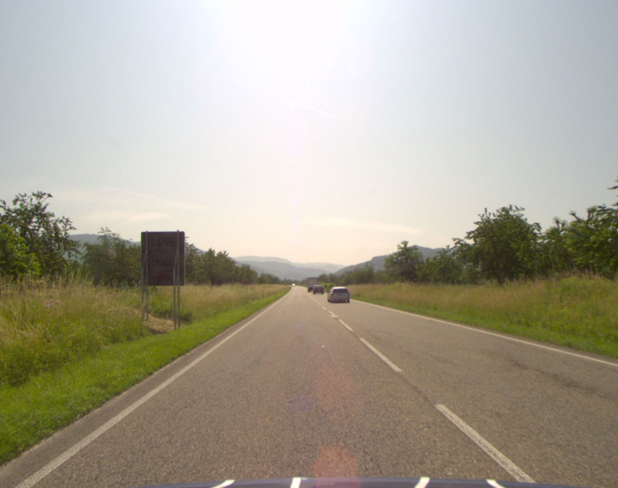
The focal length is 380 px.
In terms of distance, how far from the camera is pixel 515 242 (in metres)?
34.7

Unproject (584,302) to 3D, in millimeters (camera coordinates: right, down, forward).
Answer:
(9406, 2065, 13188)

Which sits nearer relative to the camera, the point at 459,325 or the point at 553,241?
the point at 459,325

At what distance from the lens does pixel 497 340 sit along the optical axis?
406 inches

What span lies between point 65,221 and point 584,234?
34045 millimetres

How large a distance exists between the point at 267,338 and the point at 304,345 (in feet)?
7.24

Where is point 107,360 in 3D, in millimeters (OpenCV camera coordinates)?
(-4659, 2678, 8285)

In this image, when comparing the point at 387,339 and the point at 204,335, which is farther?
the point at 204,335

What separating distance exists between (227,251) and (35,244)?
47.4 m

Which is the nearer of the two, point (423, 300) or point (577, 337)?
point (577, 337)

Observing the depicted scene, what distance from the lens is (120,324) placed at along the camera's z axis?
10.2 m

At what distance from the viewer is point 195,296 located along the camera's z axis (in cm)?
1990

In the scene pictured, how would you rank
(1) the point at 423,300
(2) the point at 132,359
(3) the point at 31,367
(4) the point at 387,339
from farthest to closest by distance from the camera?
(1) the point at 423,300 > (4) the point at 387,339 > (2) the point at 132,359 > (3) the point at 31,367

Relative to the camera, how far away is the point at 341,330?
1324cm

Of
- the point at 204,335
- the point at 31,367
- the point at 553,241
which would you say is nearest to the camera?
the point at 31,367

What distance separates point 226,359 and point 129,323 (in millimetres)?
3878

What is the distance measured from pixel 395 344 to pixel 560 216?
3580 cm

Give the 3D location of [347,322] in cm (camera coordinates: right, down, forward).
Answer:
(158, 338, 1582)

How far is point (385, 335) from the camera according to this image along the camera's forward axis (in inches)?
453

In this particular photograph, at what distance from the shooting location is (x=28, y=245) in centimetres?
2370

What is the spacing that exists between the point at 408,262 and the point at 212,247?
35.3 meters

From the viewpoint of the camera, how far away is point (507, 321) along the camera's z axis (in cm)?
1458

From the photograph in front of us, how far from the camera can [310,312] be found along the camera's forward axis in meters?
22.7
